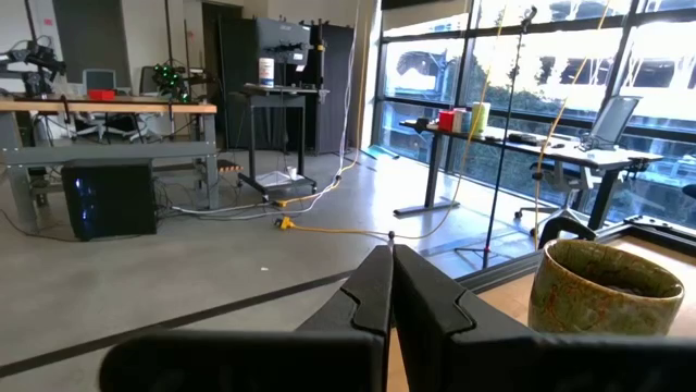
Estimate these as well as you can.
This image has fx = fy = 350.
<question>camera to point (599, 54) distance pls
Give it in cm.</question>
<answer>The z-distance from the camera to point (599, 54) is 268.9 cm.</answer>
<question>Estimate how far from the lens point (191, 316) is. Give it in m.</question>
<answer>Looking through the camera, point (191, 316) is about 1.556 m away.</answer>
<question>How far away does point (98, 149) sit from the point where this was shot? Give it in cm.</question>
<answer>The depth of point (98, 149) is 227.7 cm.</answer>
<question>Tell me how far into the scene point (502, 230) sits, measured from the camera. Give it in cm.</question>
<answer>Relative to the camera, point (502, 230) sits at a depth of 259.8 cm.</answer>
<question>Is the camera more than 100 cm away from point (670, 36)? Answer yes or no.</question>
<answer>yes</answer>
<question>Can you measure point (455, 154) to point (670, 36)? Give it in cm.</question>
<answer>The actual distance between point (455, 154) and point (670, 36) is close to 189.0 cm.</answer>
